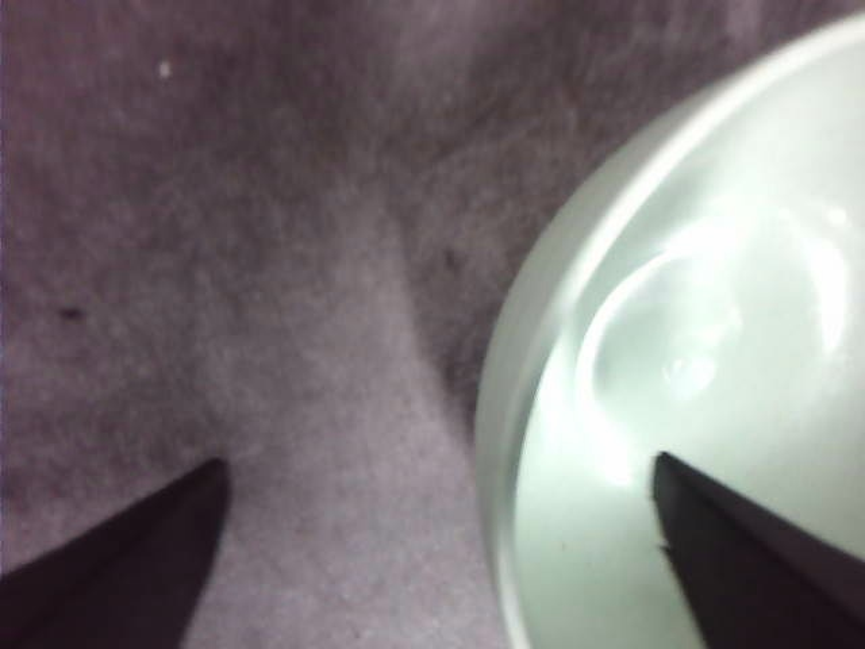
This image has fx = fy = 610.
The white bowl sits 139 millimeters from the camera.
